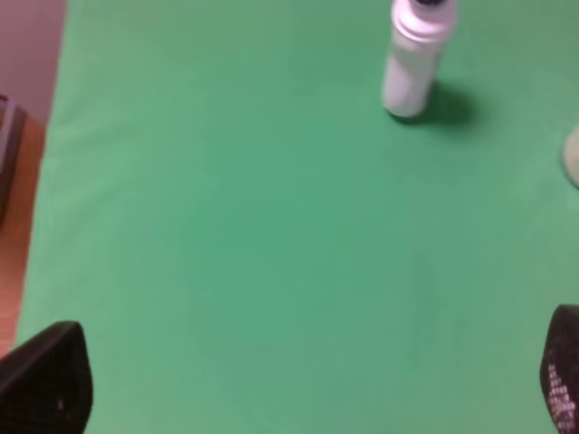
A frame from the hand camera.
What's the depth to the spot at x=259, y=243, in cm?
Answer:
44.1 centimetres
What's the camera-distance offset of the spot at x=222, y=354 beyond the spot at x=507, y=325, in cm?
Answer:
31.2 centimetres
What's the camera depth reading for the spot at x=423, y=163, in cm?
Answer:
44.9 centimetres
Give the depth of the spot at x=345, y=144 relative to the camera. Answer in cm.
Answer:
45.6 centimetres
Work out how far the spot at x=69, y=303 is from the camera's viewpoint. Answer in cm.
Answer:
43.8 centimetres
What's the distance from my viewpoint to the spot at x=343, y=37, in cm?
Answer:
47.8 centimetres
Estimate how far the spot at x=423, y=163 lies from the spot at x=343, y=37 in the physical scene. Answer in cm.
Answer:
13.2 centimetres
